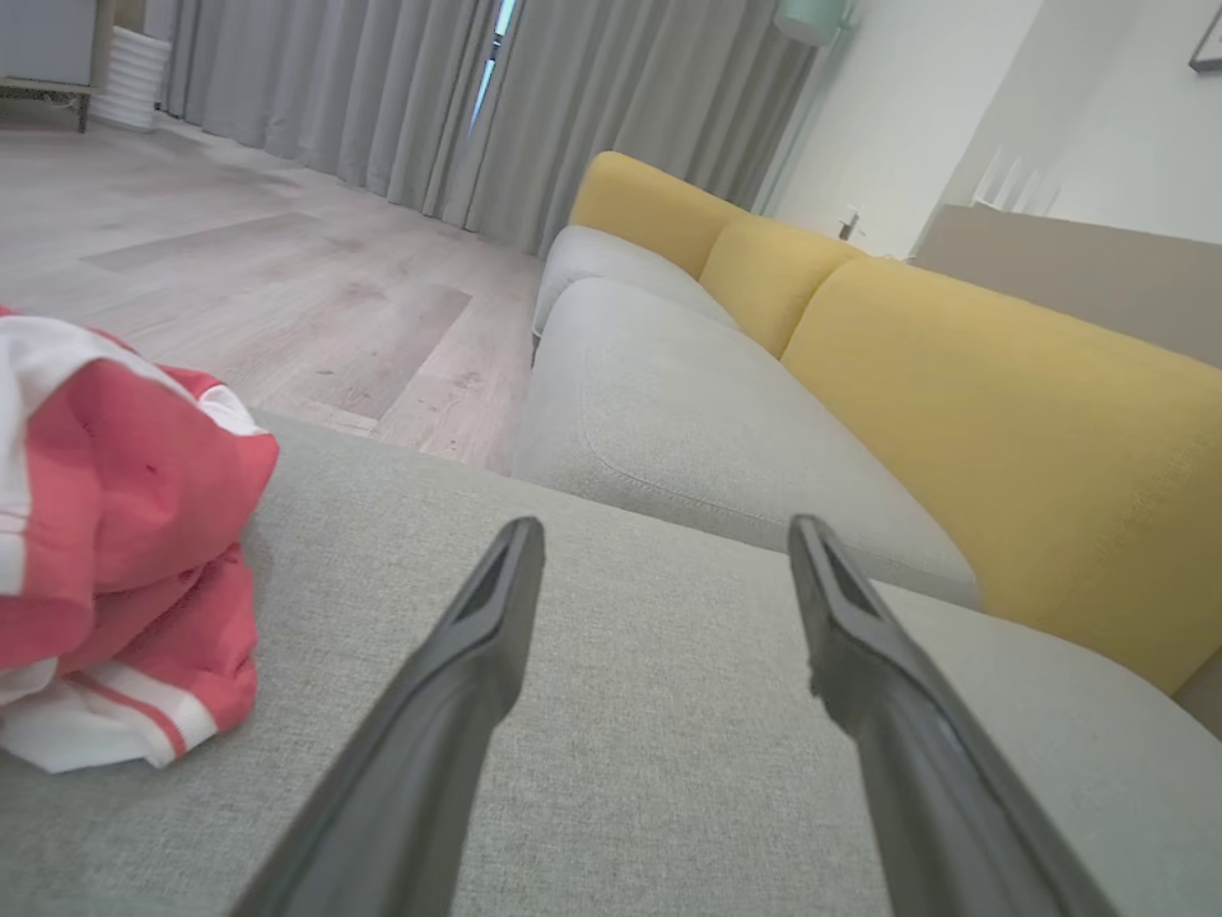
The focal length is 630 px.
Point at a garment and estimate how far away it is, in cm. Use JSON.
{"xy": [27, 549], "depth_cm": 12.9}
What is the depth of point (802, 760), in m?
0.29
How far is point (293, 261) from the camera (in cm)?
177.4
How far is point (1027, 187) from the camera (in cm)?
170.9
